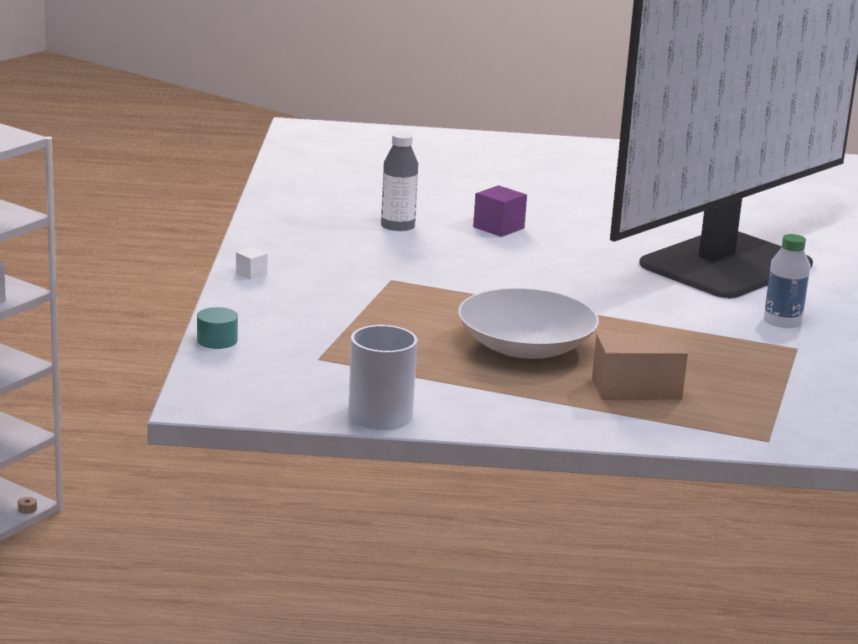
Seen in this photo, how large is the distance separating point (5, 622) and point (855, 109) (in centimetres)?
266.0

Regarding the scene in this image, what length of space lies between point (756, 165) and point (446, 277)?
47.0cm

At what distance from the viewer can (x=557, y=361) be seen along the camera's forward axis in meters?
2.225

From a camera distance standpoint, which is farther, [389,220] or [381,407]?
[389,220]

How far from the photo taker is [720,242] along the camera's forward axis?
2545 mm

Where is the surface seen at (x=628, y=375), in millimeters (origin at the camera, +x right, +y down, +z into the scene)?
(236, 63, 2122)

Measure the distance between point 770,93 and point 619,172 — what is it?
0.324 metres

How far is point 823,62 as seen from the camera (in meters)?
2.570

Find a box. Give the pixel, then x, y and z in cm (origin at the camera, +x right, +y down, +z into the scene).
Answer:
[639, 366], at (24.9, 5.3, 211.9)

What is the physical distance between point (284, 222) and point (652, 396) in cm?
72.4

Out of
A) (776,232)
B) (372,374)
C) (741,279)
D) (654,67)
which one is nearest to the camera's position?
(372,374)

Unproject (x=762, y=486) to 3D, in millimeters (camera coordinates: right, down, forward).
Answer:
(667, 330, 3593)

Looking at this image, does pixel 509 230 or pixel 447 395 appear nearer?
pixel 447 395

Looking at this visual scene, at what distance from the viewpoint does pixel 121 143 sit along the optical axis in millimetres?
5375

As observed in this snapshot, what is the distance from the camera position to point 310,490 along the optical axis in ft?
11.408

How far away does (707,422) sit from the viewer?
2.092 metres

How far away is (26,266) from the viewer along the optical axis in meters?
4.450

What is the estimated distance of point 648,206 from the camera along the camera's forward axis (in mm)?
2371

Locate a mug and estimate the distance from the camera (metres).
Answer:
(382, 377), 2.003 metres
